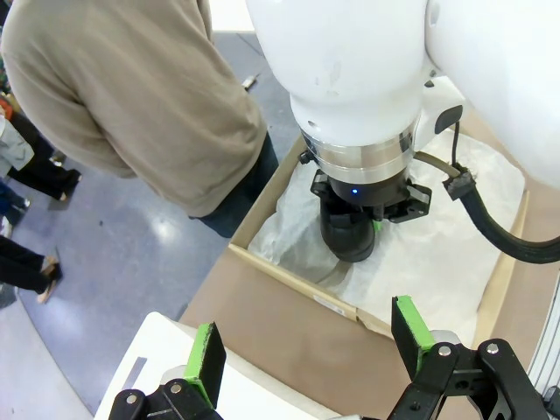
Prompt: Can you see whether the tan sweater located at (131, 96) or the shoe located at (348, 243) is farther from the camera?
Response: The tan sweater is further.

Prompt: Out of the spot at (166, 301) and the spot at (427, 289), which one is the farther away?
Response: My answer is the spot at (166, 301).

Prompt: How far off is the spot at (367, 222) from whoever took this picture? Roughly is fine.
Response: Somewhere near 36 cm.

